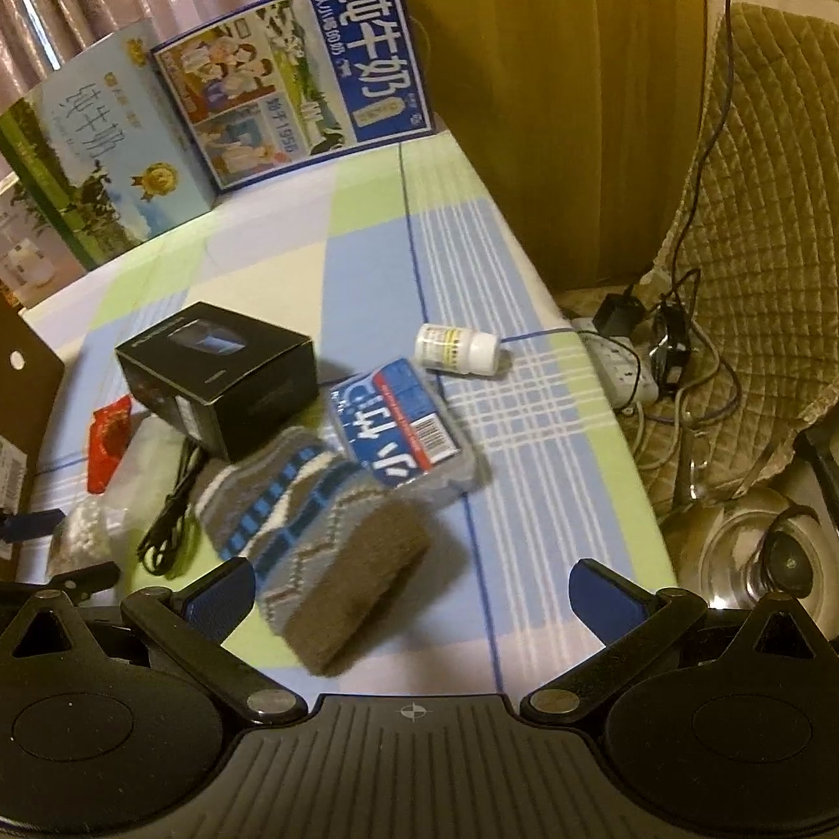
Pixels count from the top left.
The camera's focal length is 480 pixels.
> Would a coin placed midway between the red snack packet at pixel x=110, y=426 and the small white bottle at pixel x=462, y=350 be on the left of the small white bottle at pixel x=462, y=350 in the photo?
Yes.
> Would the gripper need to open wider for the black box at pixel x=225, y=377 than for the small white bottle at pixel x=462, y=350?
Yes.
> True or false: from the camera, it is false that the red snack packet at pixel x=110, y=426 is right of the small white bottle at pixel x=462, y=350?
True.
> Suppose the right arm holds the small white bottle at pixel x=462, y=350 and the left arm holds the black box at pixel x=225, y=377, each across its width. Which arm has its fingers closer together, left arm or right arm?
Right arm.
